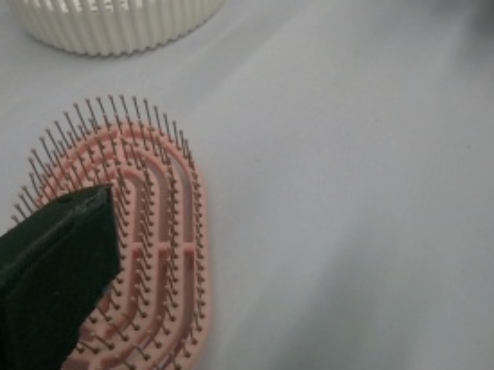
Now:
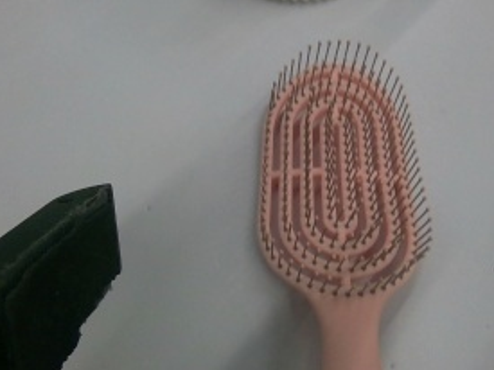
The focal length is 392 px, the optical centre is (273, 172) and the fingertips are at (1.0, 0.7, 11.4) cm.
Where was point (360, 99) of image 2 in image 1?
[151, 159]
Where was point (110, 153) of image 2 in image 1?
out of view
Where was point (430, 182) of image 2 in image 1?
[236, 244]
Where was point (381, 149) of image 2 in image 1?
[171, 214]
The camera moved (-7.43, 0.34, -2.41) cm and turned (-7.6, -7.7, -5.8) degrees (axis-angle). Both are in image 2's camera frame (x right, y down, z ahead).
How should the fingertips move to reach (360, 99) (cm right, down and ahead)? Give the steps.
Match in image 1: (151, 159)
Lens distortion: small
Without the rotation = (151, 159) rotated by (7.6, 7.7, 5.8) degrees = (210, 98)
Parallax in x = 210 - 360 = -150 px
Pixels from centre = 210 - 273 = -63 px
Depth = (focal length * move right - pixels from centre * move ahead) / parallax = (392 * (-7.43) - (-63) * (-2.41)) / (-150) = (-2912.56 - 151.83) / (-150) = -3064.39 / (-150) = 20.4 cm
Right of the camera = (x - centre x) * depth / focal length = (360 - 273) * 20.4 / 392 = 4.5 cm
Down from the camera = (y - centre y) * depth / focal length = (99 - 172) * 20.4 / 392 = -3.8 cm
From the fingertips = (right, down, depth) - fingertips = (4.5, -3.8, 20.4) - (1.0, 0.7, 11.4) = (3.5, -4.5, 9.0) cm
Between the fingers? no
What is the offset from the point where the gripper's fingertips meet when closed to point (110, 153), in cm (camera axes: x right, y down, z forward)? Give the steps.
Match in image 1: out of view, so can't triangulate
Estimated depth ~ 20.5 cm
Right of the camera = (x - centre x) * depth / focal length = (110 - 273) * 20.5 / 392 = -8.5 cm
Down from the camera = (y - centre y) * depth / focal length = (153 - 172) * 20.5 / 392 = -1.0 cm
From the fingertips = (right, down, depth) - fingertips = (-8.5, -1.0, 20.5) - (1.0, 0.7, 11.4) = (-9.5, -1.7, 9.1) cm
Between the fingers? no
